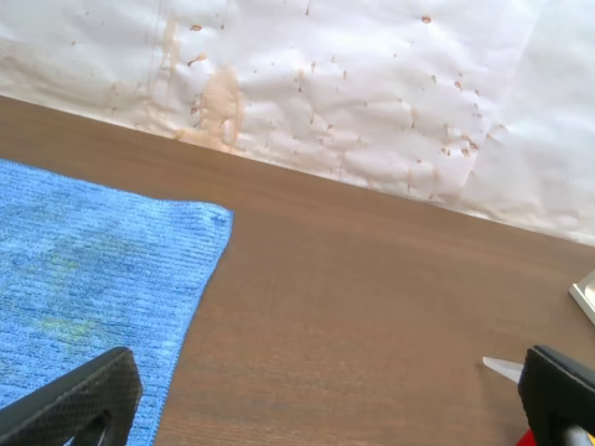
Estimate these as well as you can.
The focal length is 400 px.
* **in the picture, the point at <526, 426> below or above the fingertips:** below
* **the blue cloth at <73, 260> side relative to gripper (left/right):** left
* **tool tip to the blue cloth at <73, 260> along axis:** 8 inches
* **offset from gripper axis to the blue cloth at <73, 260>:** left 9 inches and down 4 inches
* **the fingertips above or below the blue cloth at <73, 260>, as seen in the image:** below
